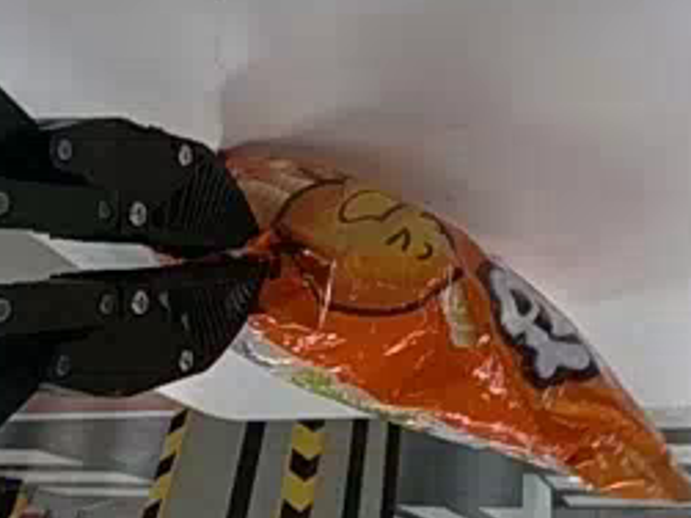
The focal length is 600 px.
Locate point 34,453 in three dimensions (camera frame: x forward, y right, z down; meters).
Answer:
(5.939, -2.773, 1.761)

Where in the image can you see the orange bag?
(403, 326)

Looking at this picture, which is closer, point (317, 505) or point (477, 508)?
point (317, 505)

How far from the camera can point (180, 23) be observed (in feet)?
0.804

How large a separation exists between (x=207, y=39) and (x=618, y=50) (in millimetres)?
162

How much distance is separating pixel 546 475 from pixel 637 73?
4.830 m

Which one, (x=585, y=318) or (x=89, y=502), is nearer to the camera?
(x=585, y=318)

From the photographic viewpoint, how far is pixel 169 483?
2.602m

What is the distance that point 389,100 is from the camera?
0.260 m

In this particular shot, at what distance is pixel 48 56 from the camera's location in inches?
10.82

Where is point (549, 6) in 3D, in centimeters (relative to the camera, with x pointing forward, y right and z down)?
(20.4, 7.3, -9.1)

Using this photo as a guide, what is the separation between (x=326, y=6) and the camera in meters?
0.225

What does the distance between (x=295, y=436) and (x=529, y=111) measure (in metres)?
2.341

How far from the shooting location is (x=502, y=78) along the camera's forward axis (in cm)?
23.7

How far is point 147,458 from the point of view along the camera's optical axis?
5658mm

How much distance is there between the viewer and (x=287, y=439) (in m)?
2.466

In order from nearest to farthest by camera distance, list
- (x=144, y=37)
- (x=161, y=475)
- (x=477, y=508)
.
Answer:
(x=144, y=37), (x=161, y=475), (x=477, y=508)

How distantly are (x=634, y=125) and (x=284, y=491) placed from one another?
91.60 inches
